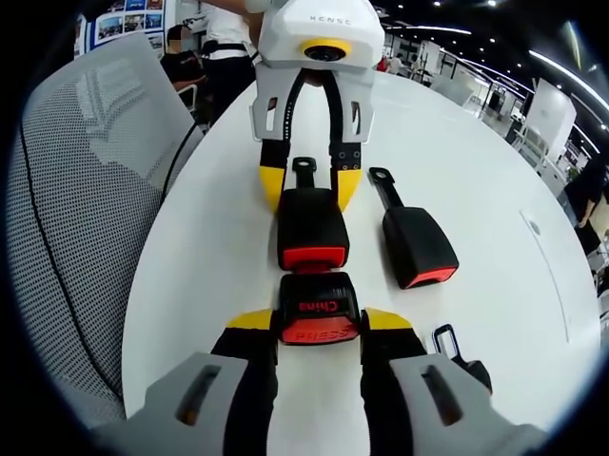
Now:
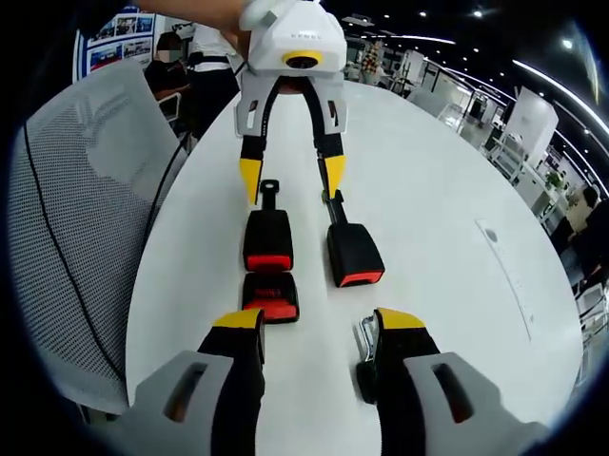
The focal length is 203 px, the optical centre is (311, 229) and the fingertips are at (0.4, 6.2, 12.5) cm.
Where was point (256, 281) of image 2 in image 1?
[299, 286]
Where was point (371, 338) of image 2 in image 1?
[449, 350]
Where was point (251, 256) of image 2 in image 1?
[289, 250]
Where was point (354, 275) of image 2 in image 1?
[427, 274]
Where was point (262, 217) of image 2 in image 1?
[298, 197]
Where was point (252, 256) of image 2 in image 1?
[290, 248]
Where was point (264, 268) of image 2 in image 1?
[306, 265]
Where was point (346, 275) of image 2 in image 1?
[419, 274]
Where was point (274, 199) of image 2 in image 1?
[312, 177]
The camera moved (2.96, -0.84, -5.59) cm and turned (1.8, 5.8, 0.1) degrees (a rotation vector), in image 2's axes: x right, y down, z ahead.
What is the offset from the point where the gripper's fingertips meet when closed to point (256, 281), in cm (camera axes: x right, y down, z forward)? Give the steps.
In image 1: (299, 286)
Lens distortion: too large to triangulate
Depth ≈ 17.0 cm
Right of the camera ≈ -4.9 cm
Down from the camera ≈ 4.6 cm
Offset = (right, down, depth) − fingertips = (-4.9, 4.6, 17.0) − (0.4, 6.2, 12.5) = (-5.3, -1.6, 4.5) cm
Between the fingers? no
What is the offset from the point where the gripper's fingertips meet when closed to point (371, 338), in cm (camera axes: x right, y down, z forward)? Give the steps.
In image 1: (449, 350)
Lens distortion: too large to triangulate
Depth ≈ 17.2 cm
Right of the camera ≈ 5.9 cm
Down from the camera ≈ 10.7 cm
Offset = (right, down, depth) − fingertips = (5.9, 10.7, 17.2) − (0.4, 6.2, 12.5) = (5.5, 4.5, 4.7) cm
Between the fingers? no
